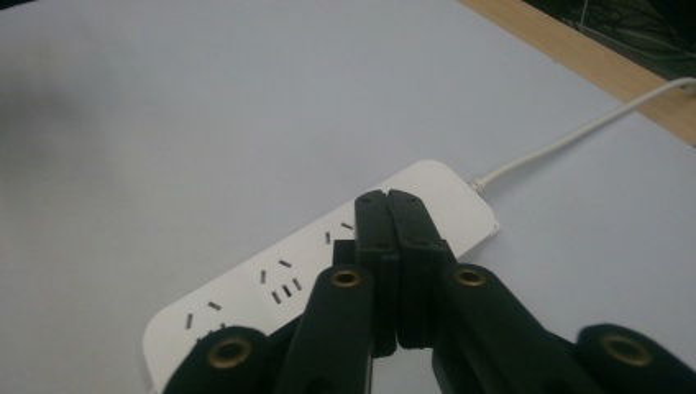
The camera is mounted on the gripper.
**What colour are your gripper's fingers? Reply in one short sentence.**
My gripper's fingers are black.

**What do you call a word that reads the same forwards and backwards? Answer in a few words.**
A palindrome

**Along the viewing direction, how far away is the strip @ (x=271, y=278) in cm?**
It's 19.4 centimeters away.

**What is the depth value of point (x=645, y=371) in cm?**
The camera is 5.0 centimeters from point (x=645, y=371).

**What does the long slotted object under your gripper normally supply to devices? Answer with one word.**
Electricity

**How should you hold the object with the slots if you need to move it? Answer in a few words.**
By its sides, without pulling the cord

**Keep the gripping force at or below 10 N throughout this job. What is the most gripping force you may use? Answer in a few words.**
10 N

